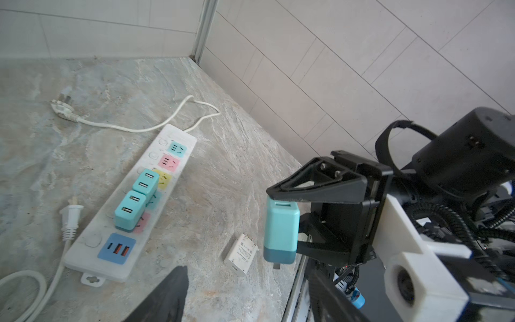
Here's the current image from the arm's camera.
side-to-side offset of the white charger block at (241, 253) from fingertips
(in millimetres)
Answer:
I need to move sideways to line up with the white charger block at (241, 253), and the move is 17 millimetres to the left.
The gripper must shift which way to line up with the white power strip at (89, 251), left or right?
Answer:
To bring the tool in line with the white power strip at (89, 251), nudge it left.
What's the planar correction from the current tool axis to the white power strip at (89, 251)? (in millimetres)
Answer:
To line the gripper up with the white power strip at (89, 251) in its own frame, it should move 212 millimetres to the left and 110 millimetres down.
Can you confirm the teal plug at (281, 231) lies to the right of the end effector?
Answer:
Yes
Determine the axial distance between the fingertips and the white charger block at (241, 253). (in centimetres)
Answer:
The along-axis distance from the fingertips to the white charger block at (241, 253) works out to 17.5 centimetres.
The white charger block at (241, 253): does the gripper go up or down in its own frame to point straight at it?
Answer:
In the end effector's frame, the vertical direction toward the white charger block at (241, 253) is down.
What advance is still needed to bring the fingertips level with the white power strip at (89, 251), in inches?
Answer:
To be level with the white power strip at (89, 251), the gripper must still advance 4.1 inches.
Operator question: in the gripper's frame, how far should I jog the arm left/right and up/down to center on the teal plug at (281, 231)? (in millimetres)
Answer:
In the gripper frame, pointing the fingers straight at the teal plug at (281, 231) calls for a shift of 27 millimetres to the right and 27 millimetres down.
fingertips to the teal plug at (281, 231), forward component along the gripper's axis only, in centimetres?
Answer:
The forward distance from the fingertips along the approach axis to the teal plug at (281, 231) is 5.2 centimetres.
